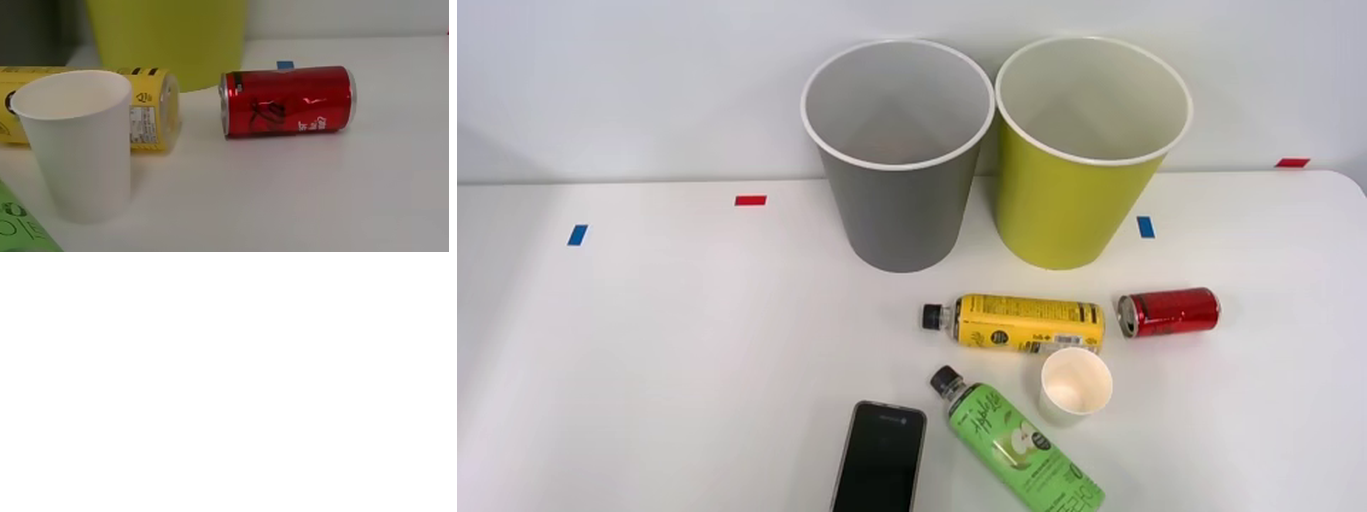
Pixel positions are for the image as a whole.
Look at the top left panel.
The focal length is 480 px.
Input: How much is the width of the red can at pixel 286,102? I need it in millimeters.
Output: I'd estimate 55 millimeters.
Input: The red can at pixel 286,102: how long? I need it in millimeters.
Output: Roughly 106 millimeters.
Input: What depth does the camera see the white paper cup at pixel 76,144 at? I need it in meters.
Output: Roughly 0.267 meters.
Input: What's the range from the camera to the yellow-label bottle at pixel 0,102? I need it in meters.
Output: That's 0.368 meters.
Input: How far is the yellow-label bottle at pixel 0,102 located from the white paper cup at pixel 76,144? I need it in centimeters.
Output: Roughly 13.8 centimeters in a straight line.
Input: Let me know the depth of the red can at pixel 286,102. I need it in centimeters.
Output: It's roughly 37.1 centimeters from the lens.
